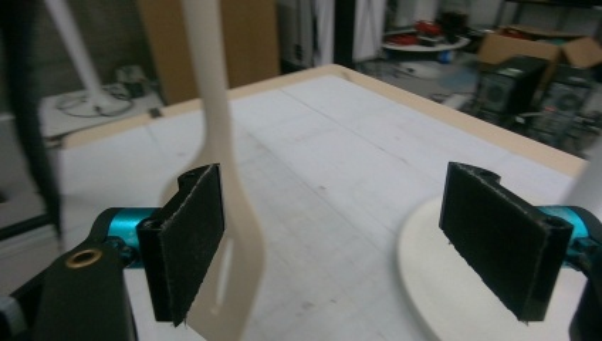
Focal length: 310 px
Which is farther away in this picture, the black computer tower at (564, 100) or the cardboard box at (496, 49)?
the cardboard box

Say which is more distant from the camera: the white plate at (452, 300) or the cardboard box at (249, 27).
the cardboard box

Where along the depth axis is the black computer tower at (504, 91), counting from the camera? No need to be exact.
1479 mm

